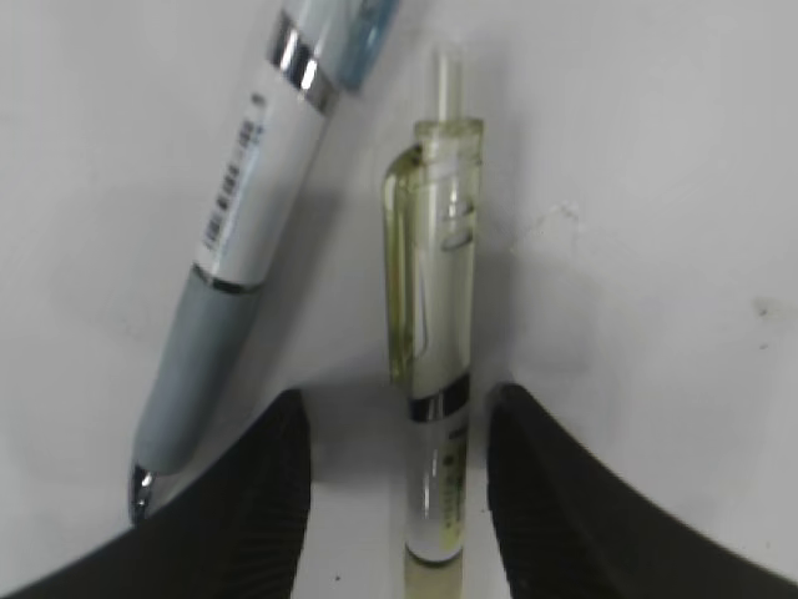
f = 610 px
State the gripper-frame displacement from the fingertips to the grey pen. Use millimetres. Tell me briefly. Approximately 10 mm left, 66 mm up and 7 mm back.
